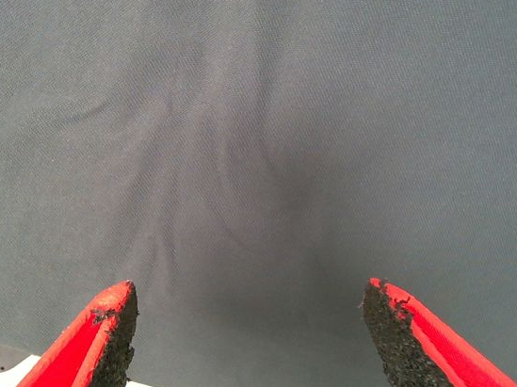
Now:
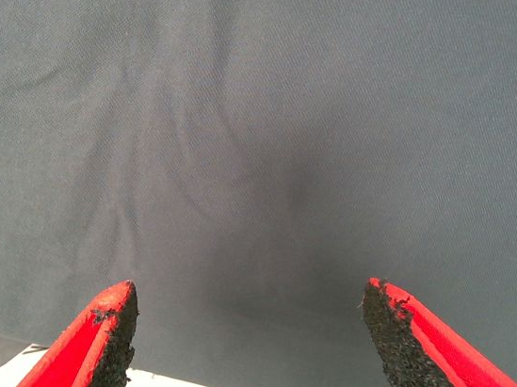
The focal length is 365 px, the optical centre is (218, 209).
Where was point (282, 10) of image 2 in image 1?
[326, 50]
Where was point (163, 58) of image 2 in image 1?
[208, 94]
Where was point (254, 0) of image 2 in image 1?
[299, 40]
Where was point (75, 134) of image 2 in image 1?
[119, 164]
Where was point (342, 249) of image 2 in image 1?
[372, 278]
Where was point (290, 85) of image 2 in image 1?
[330, 121]
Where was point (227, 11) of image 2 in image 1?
[272, 51]
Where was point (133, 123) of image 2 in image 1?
[175, 156]
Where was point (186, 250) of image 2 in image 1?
[221, 277]
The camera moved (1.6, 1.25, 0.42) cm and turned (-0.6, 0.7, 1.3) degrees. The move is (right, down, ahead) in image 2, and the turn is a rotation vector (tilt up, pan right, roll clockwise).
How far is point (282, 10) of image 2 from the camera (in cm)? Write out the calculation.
Same point in image 1: (326, 50)
Lens distortion: small
With the camera's turn undone = (326, 50) rotated by (0.6, -0.7, -1.3) degrees = (318, 44)
Parallax in x = 318 − 282 = 36 px
Pixels from centre = 318 − 218 = 100 px
Depth = (focal length × move right − pixels from centre × move ahead) / parallax = (365 × 1.6 − 100 × 0.42) / 36 = (584 − 42) / 36 = 542 / 36 = 15.1 cm
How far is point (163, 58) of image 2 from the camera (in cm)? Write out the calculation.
Same point in image 1: (208, 94)
Lens distortion: small
With the camera's turn undone = (208, 94) rotated by (0.6, -0.7, -1.3) degrees = (201, 90)
Parallax in x = 201 − 163 = 38 px
Pixels from centre = 201 − 218 = -17 px
Depth = (focal length × move right − pixels from centre × move ahead) / parallax = (365 × 1.6 − (-17) × 0.42) / 38 = (584 − (-7.14)) / 38 = 591.14 / 38 = 15.6 cm
